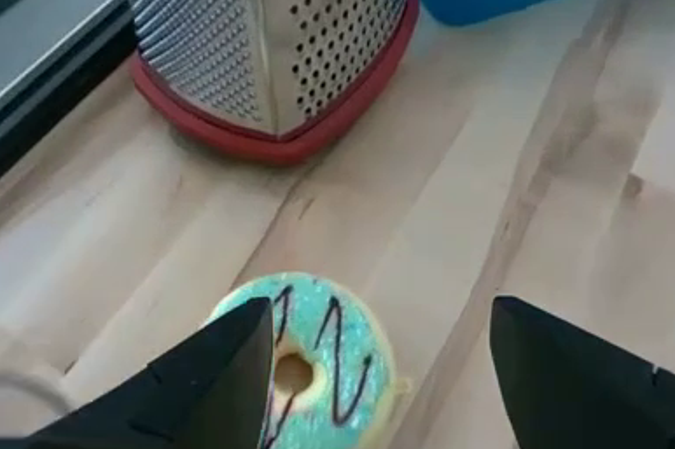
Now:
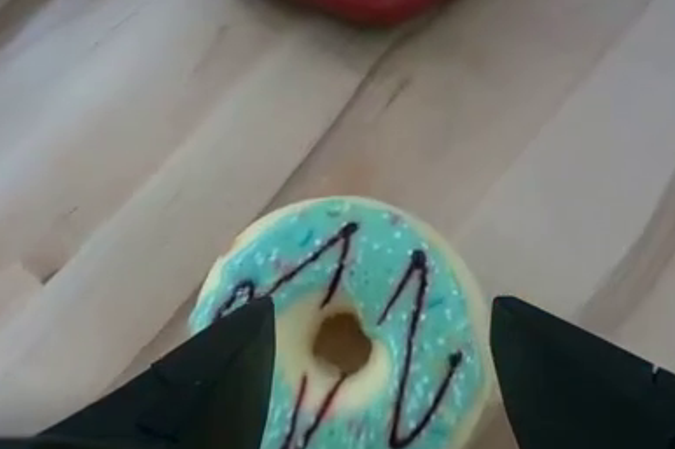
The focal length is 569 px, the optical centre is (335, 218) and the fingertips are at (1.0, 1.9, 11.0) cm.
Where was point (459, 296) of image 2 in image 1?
[363, 321]
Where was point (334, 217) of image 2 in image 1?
[276, 284]
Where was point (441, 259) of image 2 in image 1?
[349, 300]
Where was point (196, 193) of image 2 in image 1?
[174, 293]
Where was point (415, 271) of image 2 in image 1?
[333, 309]
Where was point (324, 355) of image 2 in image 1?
[281, 382]
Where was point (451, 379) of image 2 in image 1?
[367, 374]
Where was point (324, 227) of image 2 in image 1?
[271, 291]
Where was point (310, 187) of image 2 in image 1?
[255, 277]
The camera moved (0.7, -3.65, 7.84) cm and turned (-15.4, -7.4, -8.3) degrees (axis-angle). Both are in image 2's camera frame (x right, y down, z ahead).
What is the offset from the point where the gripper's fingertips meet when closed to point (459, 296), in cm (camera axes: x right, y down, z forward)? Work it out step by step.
In image 1: (363, 321)
Lens distortion: small
Without the rotation = (363, 321) rotated by (15.4, 7.4, 8.3) degrees = (433, 176)
Shift in y = 176 - 296 = -120 px
Pixels from centre = 176 - 218 = -42 px
Depth = (focal length * move down - pixels from centre * move ahead) / shift = (569 * (-3.65) - (-42) * 7.84) / (-120) = (-2076.85 - (-329.28)) / (-120) = -1747.57 / (-120) = 14.6 cm
Right of the camera = (x - centre x) * depth / focal length = (459 - 335) * 14.6 / 569 = 3.2 cm
Down from the camera = (y - centre y) * depth / focal length = (296 - 218) * 14.6 / 569 = 2.0 cm
Offset = (right, down, depth) - fingertips = (3.2, 2.0, 14.6) - (1.0, 1.9, 11.0) = (2.2, 0.1, 3.6) cm
Between the fingers? no
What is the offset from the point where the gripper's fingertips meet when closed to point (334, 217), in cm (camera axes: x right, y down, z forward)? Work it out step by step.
In image 1: (276, 284)
Lens distortion: small
Without the rotation = (276, 284) rotated by (15.4, 7.4, 8.3) degrees = (352, 127)
Shift in y = 127 - 217 = -90 px
Pixels from centre = 127 - 218 = -91 px
Depth = (focal length * move down - pixels from centre * move ahead) / shift = (569 * (-3.65) - (-91) * 7.84) / (-90) = (-2076.85 - (-713.44)) / (-90) = -1363.41 / (-90) = 15.1 cm
Right of the camera = (x - centre x) * depth / focal length = (334 - 335) * 15.1 / 569 = 0.0 cm
Down from the camera = (y - centre y) * depth / focal length = (217 - 218) * 15.1 / 569 = 0.0 cm
Offset = (right, down, depth) - fingertips = (0.0, 0.0, 15.1) - (1.0, 1.9, 11.0) = (-1.0, -1.9, 4.1) cm
Between the fingers? no
